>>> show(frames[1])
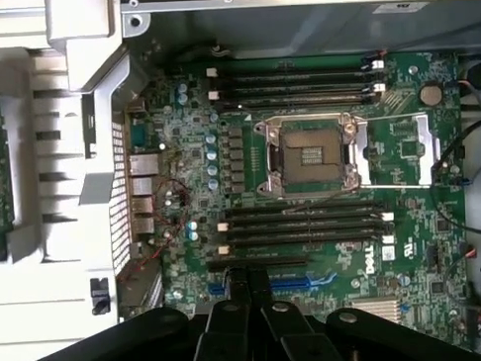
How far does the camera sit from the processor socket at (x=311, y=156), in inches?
14.1 inches
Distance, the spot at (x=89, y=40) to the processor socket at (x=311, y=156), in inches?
8.7 inches
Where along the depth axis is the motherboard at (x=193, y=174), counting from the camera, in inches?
13.9 inches
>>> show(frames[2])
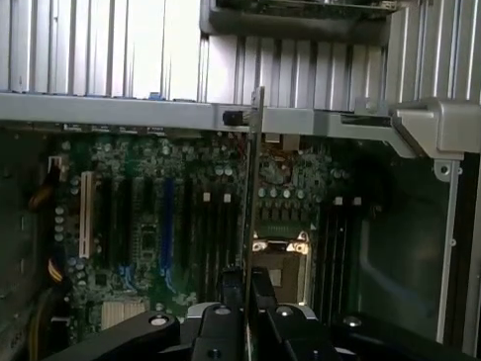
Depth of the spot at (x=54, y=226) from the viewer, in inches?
14.9 inches
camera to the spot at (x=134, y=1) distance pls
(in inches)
15.2 inches
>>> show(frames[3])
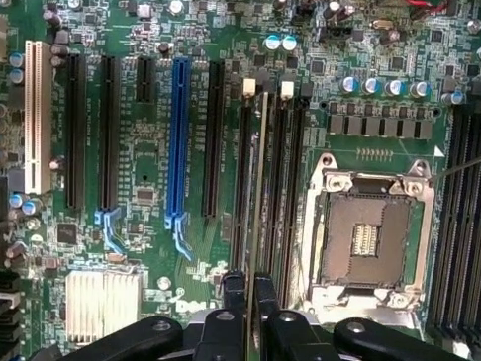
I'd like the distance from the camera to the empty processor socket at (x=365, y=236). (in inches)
9.5 inches
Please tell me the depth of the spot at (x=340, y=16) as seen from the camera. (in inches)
8.6 inches
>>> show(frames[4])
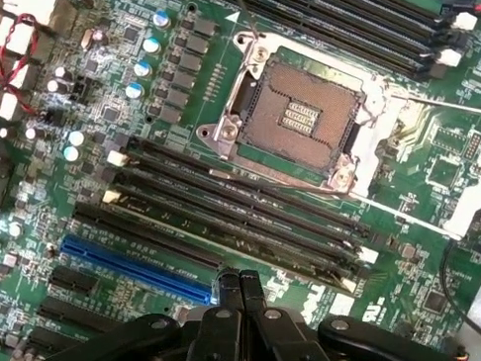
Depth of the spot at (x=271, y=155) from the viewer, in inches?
8.8 inches
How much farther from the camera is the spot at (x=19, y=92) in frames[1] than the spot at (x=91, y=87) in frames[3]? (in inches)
4.9 inches
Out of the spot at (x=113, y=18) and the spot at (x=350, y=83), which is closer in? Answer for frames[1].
The spot at (x=113, y=18)
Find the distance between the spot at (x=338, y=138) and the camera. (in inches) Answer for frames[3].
9.1 inches
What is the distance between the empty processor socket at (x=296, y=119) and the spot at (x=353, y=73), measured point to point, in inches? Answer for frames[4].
1.6 inches
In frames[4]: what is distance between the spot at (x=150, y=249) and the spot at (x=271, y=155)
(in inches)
3.5 inches
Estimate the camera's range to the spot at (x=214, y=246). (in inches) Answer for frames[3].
9.4 inches
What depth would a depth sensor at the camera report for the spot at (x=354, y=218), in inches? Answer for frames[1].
14.3 inches
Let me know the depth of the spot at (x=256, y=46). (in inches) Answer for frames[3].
8.7 inches
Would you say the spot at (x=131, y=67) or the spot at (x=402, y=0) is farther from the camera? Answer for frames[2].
The spot at (x=131, y=67)
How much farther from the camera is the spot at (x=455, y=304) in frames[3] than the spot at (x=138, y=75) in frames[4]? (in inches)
1.7 inches
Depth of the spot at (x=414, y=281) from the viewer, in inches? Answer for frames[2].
12.8 inches
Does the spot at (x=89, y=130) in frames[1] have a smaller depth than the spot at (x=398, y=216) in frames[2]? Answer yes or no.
Yes
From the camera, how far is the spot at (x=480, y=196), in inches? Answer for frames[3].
9.4 inches
